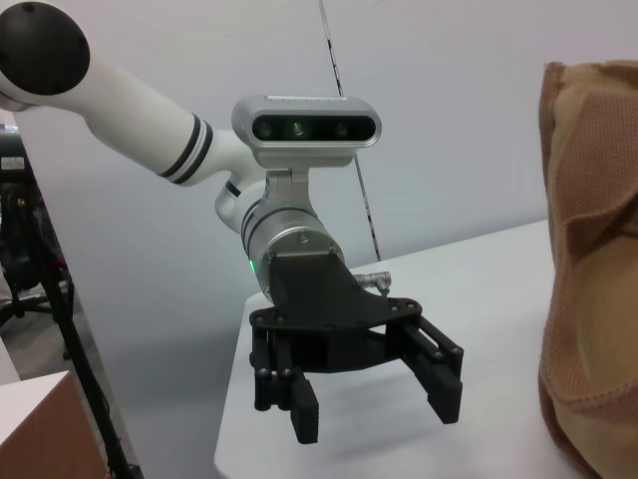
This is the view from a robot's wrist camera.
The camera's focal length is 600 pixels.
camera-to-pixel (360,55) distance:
78.3 cm
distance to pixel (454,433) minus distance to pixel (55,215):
-38.8 cm
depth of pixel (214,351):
86.0 cm
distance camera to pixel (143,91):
49.3 cm
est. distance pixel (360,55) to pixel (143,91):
36.8 cm
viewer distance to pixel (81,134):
78.4 cm
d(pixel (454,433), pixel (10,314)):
299.2 cm
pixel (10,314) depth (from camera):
293.2 cm
